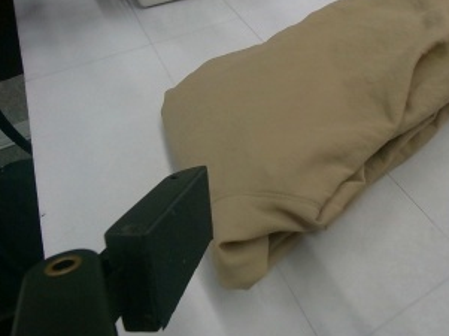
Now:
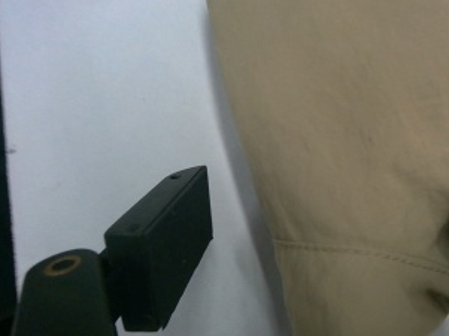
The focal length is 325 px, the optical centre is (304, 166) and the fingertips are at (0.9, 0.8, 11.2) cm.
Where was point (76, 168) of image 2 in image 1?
[84, 217]
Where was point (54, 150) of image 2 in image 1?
[70, 210]
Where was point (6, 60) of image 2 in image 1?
[38, 160]
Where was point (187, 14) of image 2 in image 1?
[150, 123]
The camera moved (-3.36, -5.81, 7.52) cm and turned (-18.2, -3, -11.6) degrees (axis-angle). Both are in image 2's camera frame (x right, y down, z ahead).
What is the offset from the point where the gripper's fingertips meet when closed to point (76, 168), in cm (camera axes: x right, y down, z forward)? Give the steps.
In image 1: (84, 217)
Lens distortion: small
Without the rotation = (84, 217) rotated by (18.2, 3, 11.6) degrees = (108, 70)
Disparity in y = 70 - 168 = -98 px
Pixels from centre = 70 - 166 = -96 px
Depth = (focal length * move down - pixels from centre * move ahead) / disparity = (325 * (-5.81) - (-96) * 7.52) / (-98) = (-1888.25 - (-721.92)) / (-98) = -1166.33 / (-98) = 11.9 cm
Right of the camera = (x - centre x) * depth / focal length = (76 - 304) * 11.9 / 325 = -8.3 cm
Down from the camera = (y - centre y) * depth / focal length = (168 - 166) * 11.9 / 325 = 0.1 cm
Offset = (right, down, depth) - fingertips = (-8.3, 0.1, 11.9) - (0.9, 0.8, 11.2) = (-9.2, -0.7, 0.7) cm
Would the fingertips close on that exact spot? no
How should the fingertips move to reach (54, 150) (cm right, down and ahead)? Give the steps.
In image 1: (70, 210)
Lens distortion: small
Without the rotation = (70, 210) rotated by (18.2, 3, 11.6) degrees = (95, 60)
Disparity in y = 60 - 150 = -90 px
Pixels from centre = 60 - 166 = -106 px
Depth = (focal length * move down - pixels from centre * move ahead) / disparity = (325 * (-5.81) - (-106) * 7.52) / (-90) = (-1888.25 - (-797.12)) / (-90) = -1091.13 / (-90) = 12.1 cm
Right of the camera = (x - centre x) * depth / focal length = (54 - 304) * 12.1 / 325 = -9.3 cm
Down from the camera = (y - centre y) * depth / focal length = (150 - 166) * 12.1 / 325 = -0.6 cm
Offset = (right, down, depth) - fingertips = (-9.3, -0.6, 12.1) - (0.9, 0.8, 11.2) = (-10.2, -1.4, 0.9) cm
Would the fingertips close on that exact spot? no
